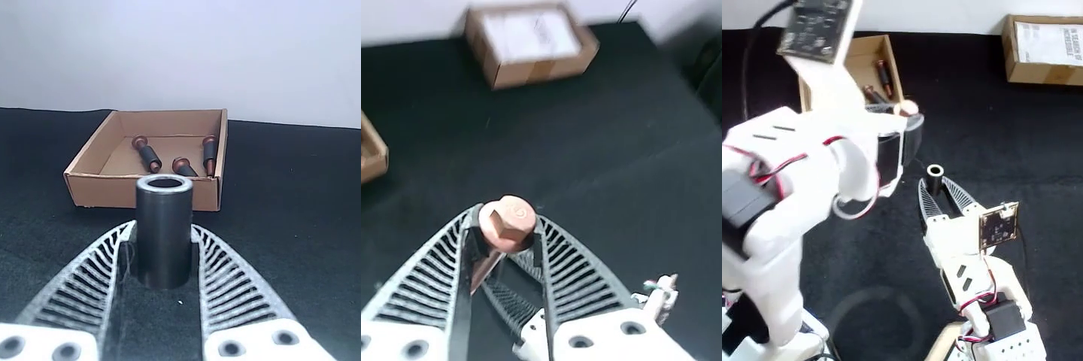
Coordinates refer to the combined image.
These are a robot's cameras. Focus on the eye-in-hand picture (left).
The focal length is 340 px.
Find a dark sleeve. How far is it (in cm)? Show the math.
Location: (164, 226)
Edges: (160, 289), (166, 175)
Size in the image = sqrt((166 - 160)^2 + (289 - 175)^2) = 114 px
Real size: about 4.1 cm
Distance = focal length * real size / size in the image = 340 * 4.1 / 114 = 12.2 cm
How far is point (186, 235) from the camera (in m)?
0.12
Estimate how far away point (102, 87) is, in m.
0.56
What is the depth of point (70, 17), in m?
0.51
